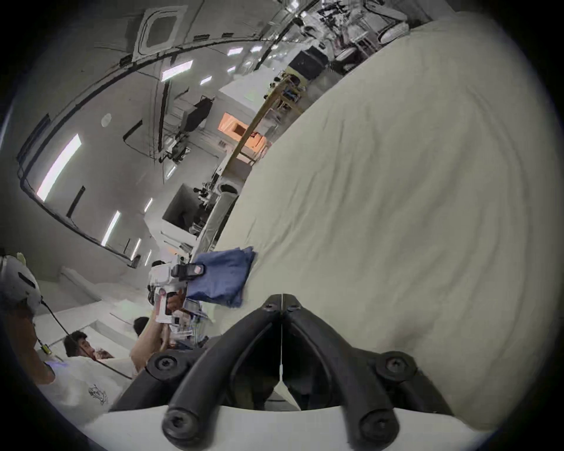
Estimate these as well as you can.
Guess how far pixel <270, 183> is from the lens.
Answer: 62.7 cm
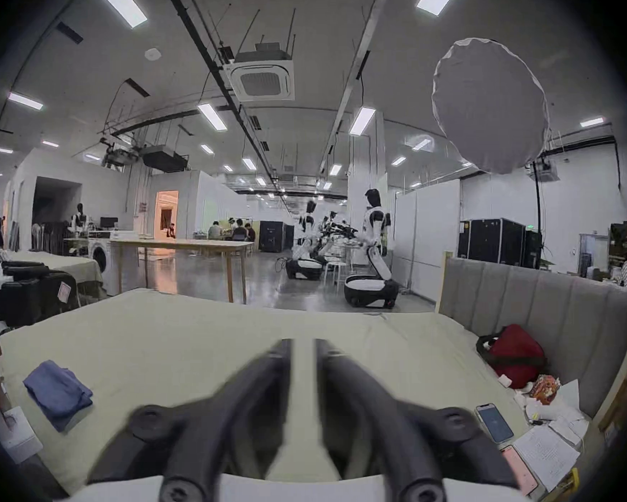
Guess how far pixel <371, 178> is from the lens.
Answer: 579.7 cm
